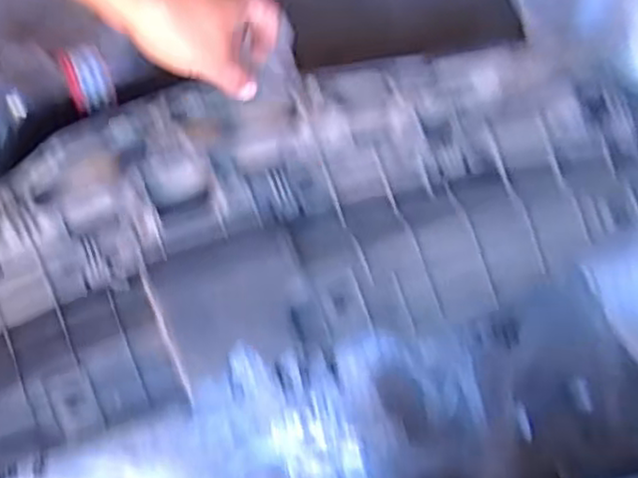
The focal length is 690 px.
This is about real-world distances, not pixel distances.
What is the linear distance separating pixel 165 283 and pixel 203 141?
132 millimetres

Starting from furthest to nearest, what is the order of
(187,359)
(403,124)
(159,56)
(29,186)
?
(403,124)
(187,359)
(29,186)
(159,56)

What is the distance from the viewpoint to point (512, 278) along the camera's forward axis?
716mm

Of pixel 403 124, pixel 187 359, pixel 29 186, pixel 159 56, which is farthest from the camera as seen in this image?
pixel 403 124

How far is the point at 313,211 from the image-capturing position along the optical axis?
2.211 feet

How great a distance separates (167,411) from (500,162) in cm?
39.6

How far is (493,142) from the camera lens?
2.336 ft

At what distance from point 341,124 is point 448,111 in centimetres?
10.3

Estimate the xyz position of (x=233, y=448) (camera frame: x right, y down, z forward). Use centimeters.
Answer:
(-7.5, 18.4, 59.4)

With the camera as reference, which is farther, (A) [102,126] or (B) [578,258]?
(B) [578,258]

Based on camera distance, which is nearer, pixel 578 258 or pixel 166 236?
pixel 166 236

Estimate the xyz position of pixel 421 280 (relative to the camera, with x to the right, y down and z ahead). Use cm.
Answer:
(9.2, 4.0, 68.2)

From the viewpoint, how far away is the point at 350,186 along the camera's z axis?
682mm

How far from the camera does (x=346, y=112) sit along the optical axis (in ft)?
2.161

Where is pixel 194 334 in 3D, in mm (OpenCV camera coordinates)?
(-112, 86, 609)

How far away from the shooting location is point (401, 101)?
670 mm

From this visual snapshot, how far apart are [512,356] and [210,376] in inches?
11.46

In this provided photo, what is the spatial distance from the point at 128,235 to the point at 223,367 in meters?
0.148

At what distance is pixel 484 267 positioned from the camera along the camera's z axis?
2.324 ft

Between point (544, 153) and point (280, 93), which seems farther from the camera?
point (544, 153)

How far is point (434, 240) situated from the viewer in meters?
0.694

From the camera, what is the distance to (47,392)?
565 millimetres

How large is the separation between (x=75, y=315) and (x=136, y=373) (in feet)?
0.258
